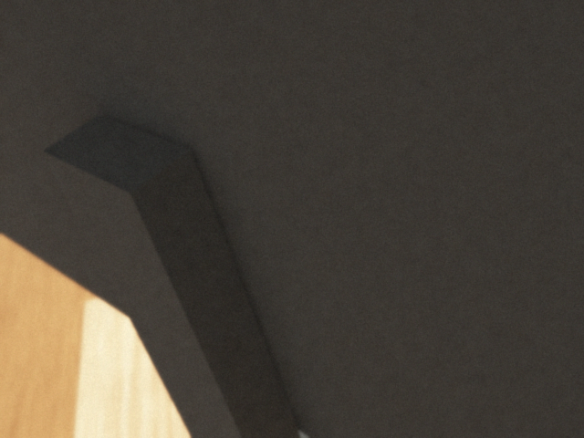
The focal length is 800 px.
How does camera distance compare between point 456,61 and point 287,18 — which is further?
point 287,18

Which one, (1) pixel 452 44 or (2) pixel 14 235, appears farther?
(2) pixel 14 235

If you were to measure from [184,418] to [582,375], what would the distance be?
0.220m

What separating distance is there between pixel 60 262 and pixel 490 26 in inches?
14.48

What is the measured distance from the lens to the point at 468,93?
0.520 feet

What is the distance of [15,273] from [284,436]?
5.421 feet

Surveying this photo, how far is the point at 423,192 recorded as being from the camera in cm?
18.7

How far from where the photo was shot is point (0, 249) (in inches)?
76.97

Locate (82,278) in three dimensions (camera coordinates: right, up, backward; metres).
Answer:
(-0.118, -0.034, -0.452)

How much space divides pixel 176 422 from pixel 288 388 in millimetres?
238

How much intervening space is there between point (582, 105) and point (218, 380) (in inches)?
7.60

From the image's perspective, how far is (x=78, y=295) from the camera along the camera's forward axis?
1.736m

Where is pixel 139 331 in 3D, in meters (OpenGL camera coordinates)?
(-0.063, -0.047, -0.331)

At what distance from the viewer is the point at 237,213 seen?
0.263 m

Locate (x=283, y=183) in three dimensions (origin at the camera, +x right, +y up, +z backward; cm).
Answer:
(-0.2, 1.0, -23.1)

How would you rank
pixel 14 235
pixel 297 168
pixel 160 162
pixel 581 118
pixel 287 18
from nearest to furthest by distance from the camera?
pixel 581 118, pixel 287 18, pixel 297 168, pixel 160 162, pixel 14 235

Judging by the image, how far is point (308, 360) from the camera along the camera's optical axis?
0.965 feet

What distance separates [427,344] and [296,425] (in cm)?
13.1

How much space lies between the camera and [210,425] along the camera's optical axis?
340 mm

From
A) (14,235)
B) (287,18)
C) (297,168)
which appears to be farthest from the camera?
(14,235)

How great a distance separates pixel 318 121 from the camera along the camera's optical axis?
0.656 feet

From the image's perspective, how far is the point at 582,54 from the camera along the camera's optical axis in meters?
0.135

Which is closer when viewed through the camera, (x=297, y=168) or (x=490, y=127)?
(x=490, y=127)
